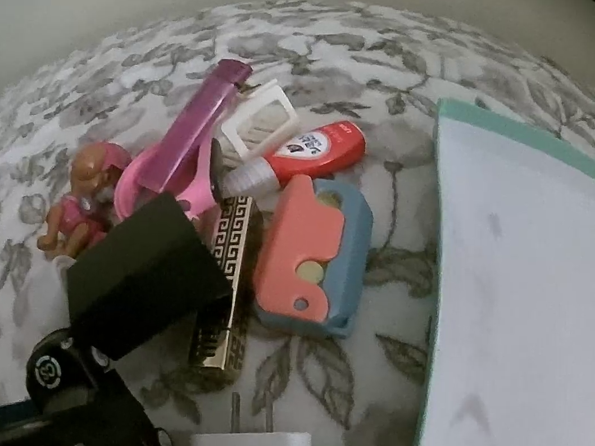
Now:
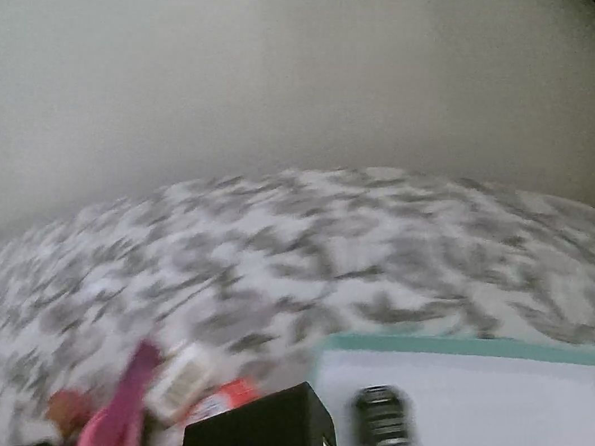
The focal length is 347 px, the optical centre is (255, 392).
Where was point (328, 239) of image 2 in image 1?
[415, 50]
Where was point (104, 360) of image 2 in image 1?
[145, 129]
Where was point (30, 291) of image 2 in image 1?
[46, 106]
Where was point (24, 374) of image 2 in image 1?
[37, 168]
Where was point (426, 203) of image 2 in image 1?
[510, 58]
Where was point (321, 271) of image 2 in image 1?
[413, 69]
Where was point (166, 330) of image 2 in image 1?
hidden
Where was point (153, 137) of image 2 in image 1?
out of view
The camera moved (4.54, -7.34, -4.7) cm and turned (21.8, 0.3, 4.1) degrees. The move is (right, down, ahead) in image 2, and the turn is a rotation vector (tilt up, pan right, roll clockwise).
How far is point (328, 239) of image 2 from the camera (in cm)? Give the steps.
Same point in image 1: (415, 50)
Lens distortion: too large to triangulate
Estimated depth ~ 29.8 cm
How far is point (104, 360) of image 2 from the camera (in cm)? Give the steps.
Same point in image 1: (145, 129)
Lens distortion: too large to triangulate
Estimated depth ~ 29.2 cm
